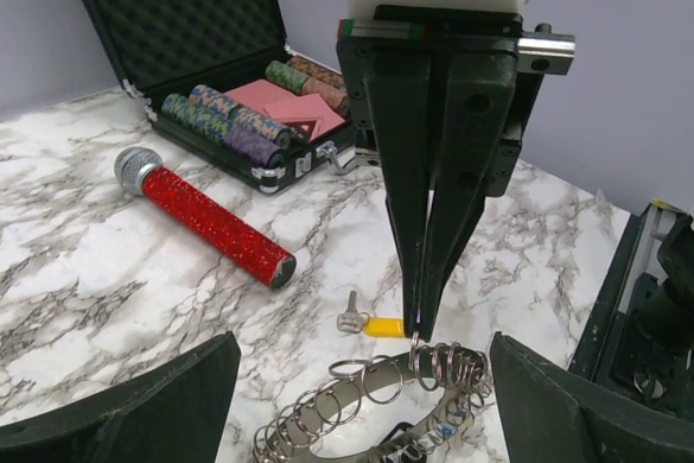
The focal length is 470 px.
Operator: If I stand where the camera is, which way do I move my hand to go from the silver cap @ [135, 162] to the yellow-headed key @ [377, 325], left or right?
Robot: Right.
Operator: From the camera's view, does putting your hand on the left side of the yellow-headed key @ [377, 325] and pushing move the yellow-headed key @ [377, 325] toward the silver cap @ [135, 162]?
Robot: No.
